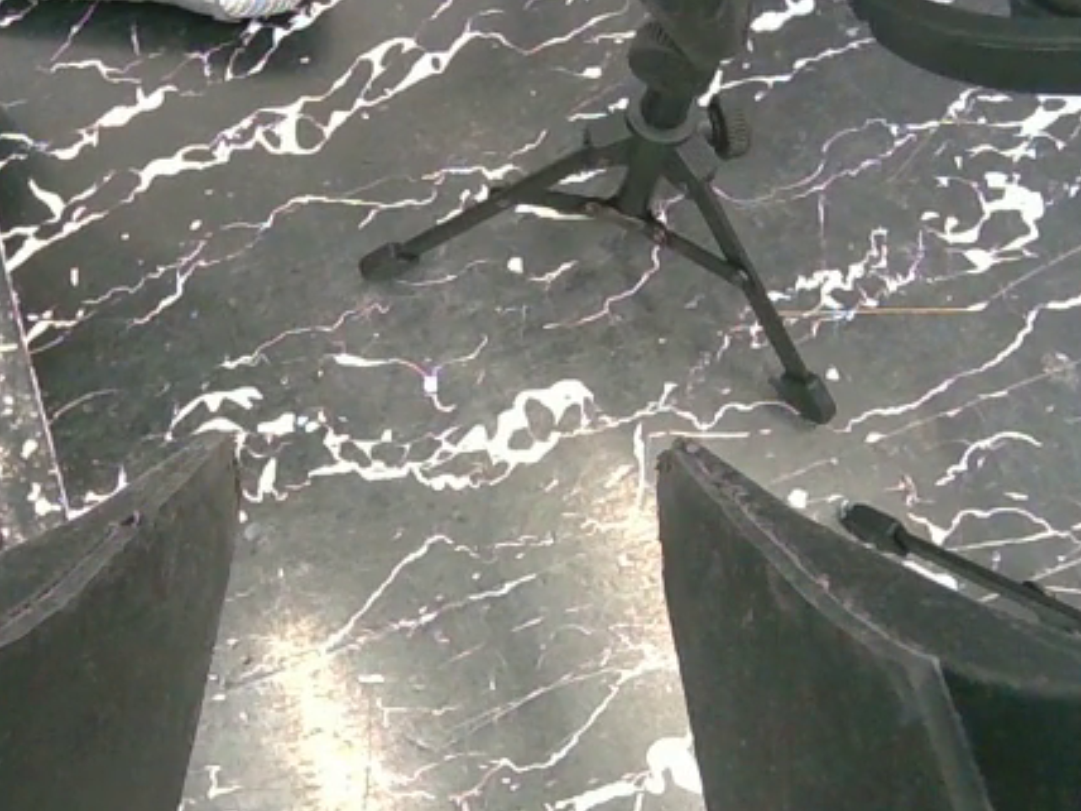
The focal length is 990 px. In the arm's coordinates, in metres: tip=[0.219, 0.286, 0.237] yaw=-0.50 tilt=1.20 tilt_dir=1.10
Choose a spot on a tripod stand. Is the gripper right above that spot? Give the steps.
Tripod stand: at (662, 125)
Going straight down, the gripper lands at: (501, 585)
Offset right in the picture ≈ 0.056 m
Offset up in the picture ≈ 0.133 m
Picture right, in the arm's axes = (cos(yaw), sin(yaw)) = (cos(-0.50), sin(-0.50)) = (0.878, -0.479)
Picture up, in the arm's axes = (-sin(yaw), cos(yaw)) = (0.479, 0.878)
Move = offset right * picture right + offset up * picture up = 0.056 * (0.878, -0.479) + 0.133 * (0.479, 0.878) = (0.113, 0.090) m
Target = tip + move = (0.219, 0.286) + (0.113, 0.090) = (0.332, 0.376) m
Distance to move = sqrt(0.113^2 + 0.090^2) = 0.144 m
Lined up (within 0.02 m)? 0.144 >= 0.02, so no
